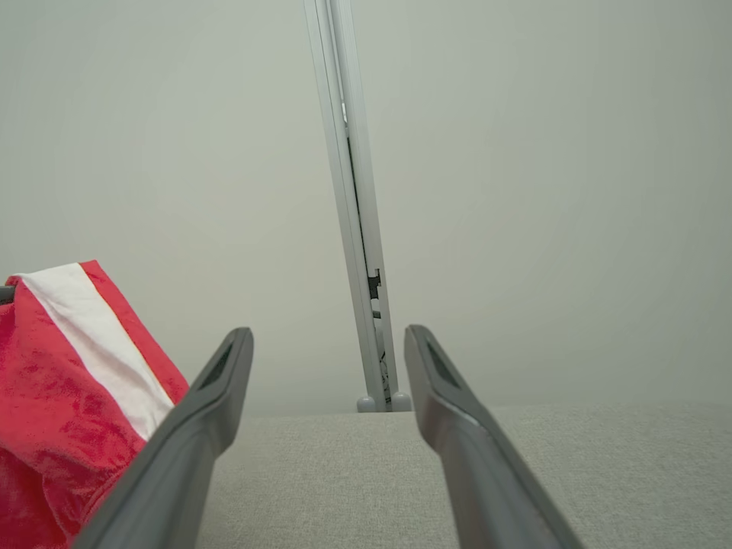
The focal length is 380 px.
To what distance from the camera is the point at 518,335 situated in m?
0.715

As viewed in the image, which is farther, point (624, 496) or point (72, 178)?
point (72, 178)

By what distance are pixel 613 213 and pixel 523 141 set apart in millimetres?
188

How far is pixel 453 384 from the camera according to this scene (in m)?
0.086

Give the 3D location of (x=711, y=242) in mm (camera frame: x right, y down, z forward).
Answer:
(554, -51, 647)

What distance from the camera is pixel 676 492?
0.317 metres

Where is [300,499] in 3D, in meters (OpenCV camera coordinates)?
(-0.060, 0.206, 0.336)

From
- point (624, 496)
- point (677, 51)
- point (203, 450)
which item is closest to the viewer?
point (203, 450)

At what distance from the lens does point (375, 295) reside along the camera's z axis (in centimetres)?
72.8

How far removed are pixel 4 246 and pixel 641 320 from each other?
4.139ft

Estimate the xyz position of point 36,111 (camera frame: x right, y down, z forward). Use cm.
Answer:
(-63.2, -31.5, 63.5)

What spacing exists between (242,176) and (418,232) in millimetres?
337

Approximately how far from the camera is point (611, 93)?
0.611 metres

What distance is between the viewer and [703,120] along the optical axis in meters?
0.608

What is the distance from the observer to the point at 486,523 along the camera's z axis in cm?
6.1

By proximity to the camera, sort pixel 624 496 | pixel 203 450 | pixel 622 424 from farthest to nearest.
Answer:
pixel 622 424 → pixel 624 496 → pixel 203 450

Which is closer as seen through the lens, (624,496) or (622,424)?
(624,496)

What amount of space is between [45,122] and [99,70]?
0.158 m

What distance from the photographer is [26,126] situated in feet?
2.112

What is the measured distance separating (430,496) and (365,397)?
44.3cm

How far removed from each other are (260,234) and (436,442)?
657 mm

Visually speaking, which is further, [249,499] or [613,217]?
[613,217]

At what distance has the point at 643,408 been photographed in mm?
458
